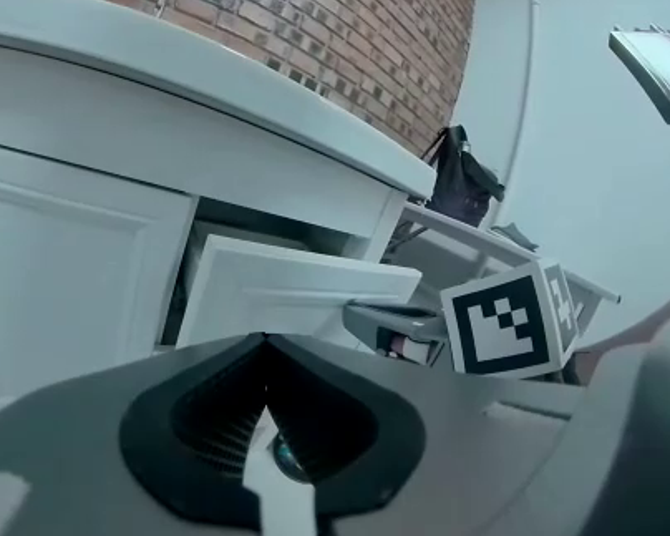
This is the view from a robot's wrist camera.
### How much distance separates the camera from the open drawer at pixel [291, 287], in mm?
220 mm.

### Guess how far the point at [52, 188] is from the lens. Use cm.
12.9 cm.

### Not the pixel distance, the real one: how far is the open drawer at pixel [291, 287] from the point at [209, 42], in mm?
225 mm.

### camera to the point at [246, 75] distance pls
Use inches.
6.6 in.

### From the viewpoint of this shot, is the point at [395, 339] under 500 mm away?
Yes.

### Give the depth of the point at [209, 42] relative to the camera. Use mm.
134 mm.

